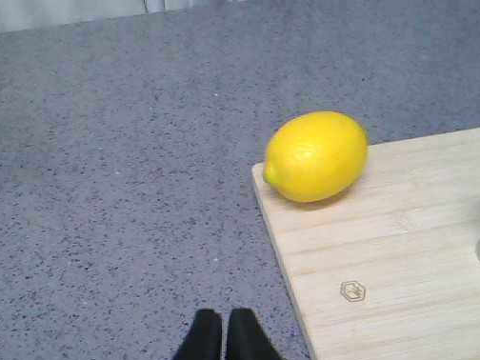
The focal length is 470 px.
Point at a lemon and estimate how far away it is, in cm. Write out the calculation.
Location: (316, 152)
Edges: (265, 156), (366, 156)
Size in the image = 366 - 265 = 101 px
Physical size ~ 7.5 cm
Depth = focal length * physical size / size in the image = 470 * 7.5 / 101 = 34.9 cm
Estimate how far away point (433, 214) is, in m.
0.369
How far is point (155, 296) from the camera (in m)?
0.350
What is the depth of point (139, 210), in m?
0.406
